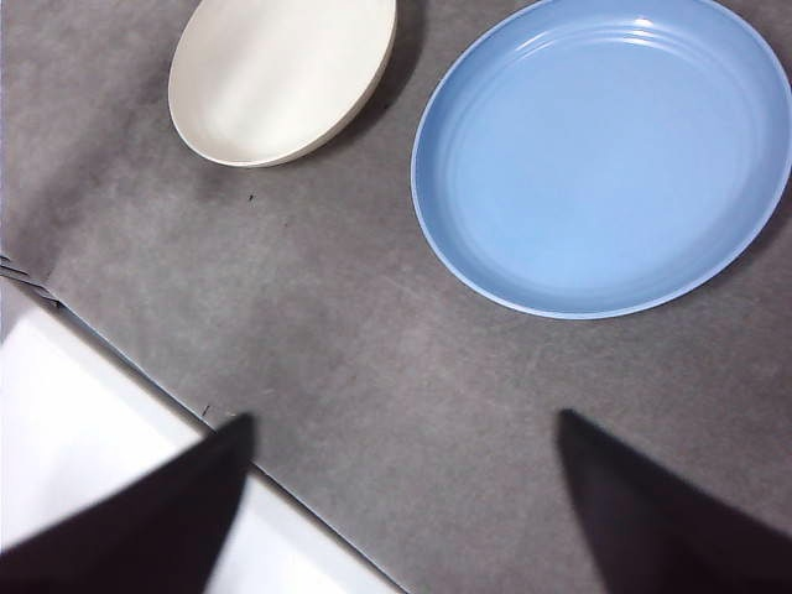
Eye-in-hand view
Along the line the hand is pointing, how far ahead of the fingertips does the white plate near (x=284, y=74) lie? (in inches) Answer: 14.2 inches.
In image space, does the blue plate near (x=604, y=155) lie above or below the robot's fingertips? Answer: Above.
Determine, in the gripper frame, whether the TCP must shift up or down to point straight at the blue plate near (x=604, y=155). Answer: Up.
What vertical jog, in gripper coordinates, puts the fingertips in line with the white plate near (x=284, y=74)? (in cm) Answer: Up: 7.4 centimetres.
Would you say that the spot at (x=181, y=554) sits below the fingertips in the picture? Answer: Yes.
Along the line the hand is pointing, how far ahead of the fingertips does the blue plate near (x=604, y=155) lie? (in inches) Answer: 9.0 inches.
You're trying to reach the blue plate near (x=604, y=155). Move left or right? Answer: Right.
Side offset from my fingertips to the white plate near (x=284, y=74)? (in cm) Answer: Left: 9.4 centimetres.
